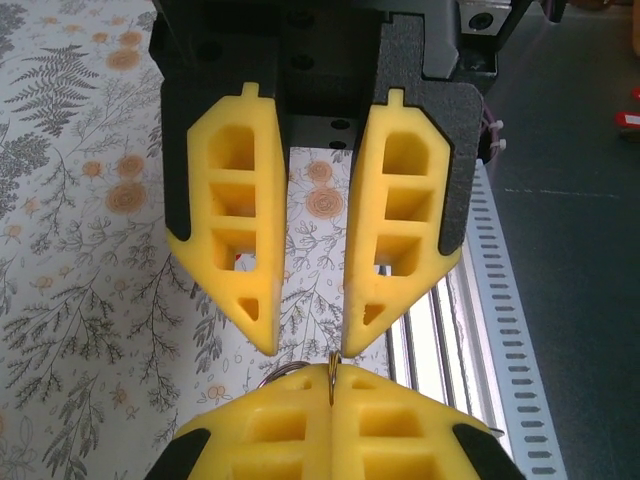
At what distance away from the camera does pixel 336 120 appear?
0.436ft

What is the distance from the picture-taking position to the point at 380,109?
91mm

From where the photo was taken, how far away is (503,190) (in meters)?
0.43

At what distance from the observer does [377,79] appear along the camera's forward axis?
0.09m

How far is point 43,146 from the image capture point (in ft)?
1.38

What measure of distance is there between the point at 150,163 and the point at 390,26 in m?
0.39

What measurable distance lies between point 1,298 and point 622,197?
0.64 metres

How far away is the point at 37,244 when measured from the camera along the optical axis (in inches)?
14.35

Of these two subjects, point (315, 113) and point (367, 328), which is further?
point (315, 113)

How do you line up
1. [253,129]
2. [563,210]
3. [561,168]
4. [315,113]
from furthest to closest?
[561,168] > [563,210] > [315,113] > [253,129]

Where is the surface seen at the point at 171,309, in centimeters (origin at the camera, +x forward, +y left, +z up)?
(34.3, 13.4, -6.1)

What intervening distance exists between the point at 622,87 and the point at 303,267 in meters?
0.51

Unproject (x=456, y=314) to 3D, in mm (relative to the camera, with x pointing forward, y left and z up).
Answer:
(357, -122, -68)

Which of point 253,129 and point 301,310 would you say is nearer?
point 253,129

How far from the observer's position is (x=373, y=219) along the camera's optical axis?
3.65 inches

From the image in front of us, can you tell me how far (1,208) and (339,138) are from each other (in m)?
0.40

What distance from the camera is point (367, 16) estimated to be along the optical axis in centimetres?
9.2
